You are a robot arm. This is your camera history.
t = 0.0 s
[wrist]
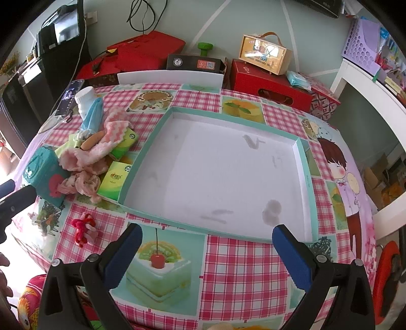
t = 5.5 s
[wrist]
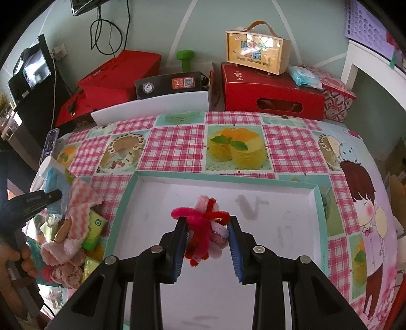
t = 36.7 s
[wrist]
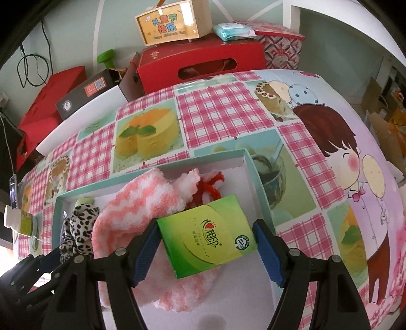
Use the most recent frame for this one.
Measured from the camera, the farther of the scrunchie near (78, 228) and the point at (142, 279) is the scrunchie near (78, 228).
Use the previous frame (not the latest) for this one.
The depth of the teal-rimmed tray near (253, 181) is 21.4 cm.
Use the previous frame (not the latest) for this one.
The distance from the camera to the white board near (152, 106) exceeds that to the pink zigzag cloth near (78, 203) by 18.2 cm.
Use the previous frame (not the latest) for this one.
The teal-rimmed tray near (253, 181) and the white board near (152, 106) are 33.8 cm apart.
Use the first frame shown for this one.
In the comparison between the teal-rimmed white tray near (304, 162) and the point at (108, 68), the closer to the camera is the teal-rimmed white tray near (304, 162).
